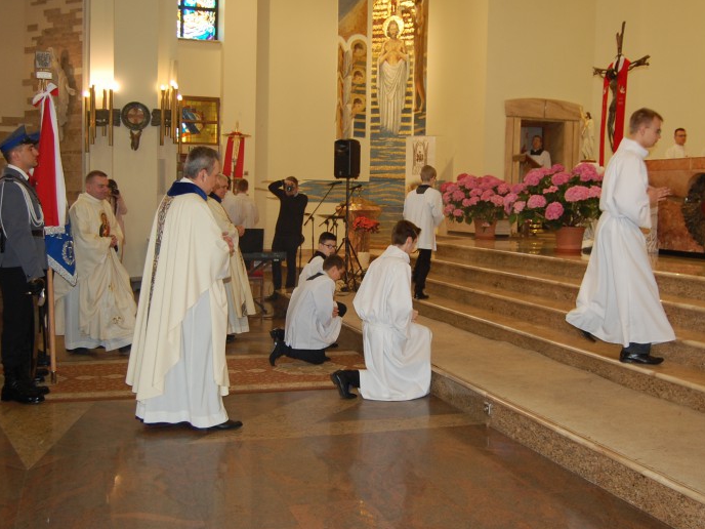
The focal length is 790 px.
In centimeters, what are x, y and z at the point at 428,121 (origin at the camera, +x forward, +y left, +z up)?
(1702, -164, 307)

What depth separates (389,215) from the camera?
709 inches

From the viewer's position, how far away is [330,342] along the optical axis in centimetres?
749

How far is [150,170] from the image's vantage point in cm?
1226

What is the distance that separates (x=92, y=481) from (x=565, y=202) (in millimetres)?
6612

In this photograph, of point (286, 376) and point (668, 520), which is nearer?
point (668, 520)

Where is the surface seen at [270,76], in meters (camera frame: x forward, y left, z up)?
(17.49, 1.82, 4.14)

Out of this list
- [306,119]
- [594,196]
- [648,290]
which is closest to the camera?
[648,290]

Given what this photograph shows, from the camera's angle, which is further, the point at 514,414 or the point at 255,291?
the point at 255,291

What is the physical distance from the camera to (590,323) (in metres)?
5.89

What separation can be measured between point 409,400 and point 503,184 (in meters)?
5.48

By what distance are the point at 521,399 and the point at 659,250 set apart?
15.9ft

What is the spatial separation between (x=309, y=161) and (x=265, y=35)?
2.94m

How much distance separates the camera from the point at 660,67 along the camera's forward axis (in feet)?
46.1

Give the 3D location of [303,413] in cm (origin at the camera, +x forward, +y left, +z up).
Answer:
(562, 35, -106)

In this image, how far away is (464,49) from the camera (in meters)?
15.5

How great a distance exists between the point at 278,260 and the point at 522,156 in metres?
5.13

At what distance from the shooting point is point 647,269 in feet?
17.7

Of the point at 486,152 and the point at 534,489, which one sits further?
the point at 486,152

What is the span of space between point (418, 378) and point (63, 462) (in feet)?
9.04

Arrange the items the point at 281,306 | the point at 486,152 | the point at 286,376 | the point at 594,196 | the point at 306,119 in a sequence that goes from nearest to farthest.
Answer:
the point at 286,376, the point at 594,196, the point at 281,306, the point at 486,152, the point at 306,119

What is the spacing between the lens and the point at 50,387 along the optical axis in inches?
246

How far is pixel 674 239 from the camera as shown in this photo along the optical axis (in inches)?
344
